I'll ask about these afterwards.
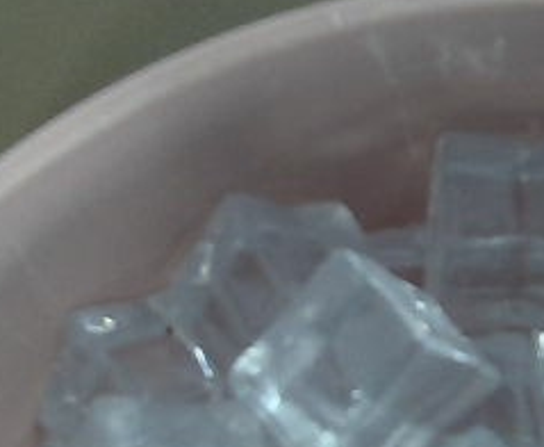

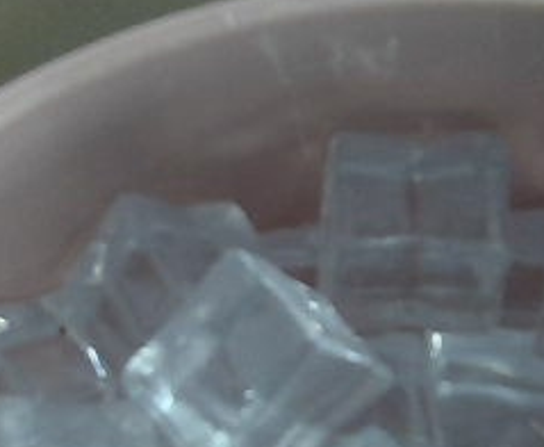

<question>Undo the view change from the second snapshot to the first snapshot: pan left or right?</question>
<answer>right</answer>
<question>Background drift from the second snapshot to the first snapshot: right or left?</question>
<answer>right</answer>
